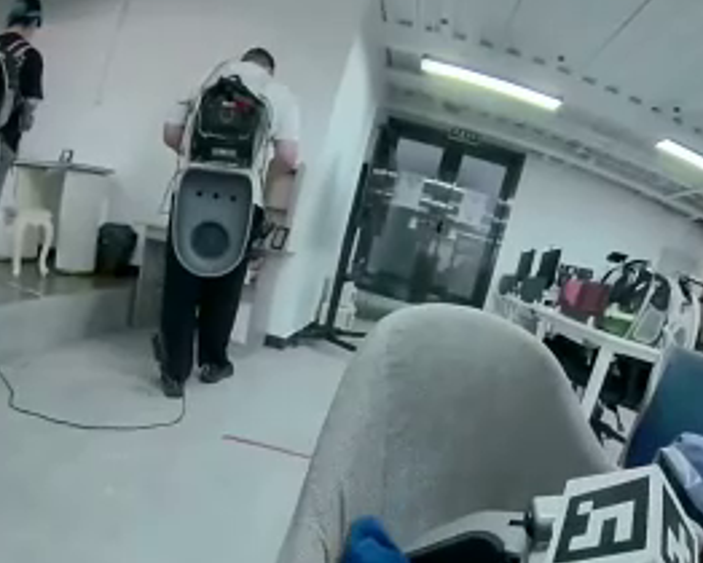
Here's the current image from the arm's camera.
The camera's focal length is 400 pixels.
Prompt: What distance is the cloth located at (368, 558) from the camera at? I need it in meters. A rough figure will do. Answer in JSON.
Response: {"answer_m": 0.2}

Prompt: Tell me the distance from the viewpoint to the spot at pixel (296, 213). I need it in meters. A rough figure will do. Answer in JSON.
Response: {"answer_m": 3.0}

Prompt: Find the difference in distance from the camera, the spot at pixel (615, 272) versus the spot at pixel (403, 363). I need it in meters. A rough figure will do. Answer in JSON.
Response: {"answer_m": 1.9}

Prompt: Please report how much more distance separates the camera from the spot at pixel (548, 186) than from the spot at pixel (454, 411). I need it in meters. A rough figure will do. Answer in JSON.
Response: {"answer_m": 4.3}

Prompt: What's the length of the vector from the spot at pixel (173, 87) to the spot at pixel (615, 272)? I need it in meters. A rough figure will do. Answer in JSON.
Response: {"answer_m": 3.5}

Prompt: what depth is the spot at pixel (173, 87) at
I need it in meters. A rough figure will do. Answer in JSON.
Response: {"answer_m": 3.2}

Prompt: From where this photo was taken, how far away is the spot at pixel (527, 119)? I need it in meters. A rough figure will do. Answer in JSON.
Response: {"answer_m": 4.4}

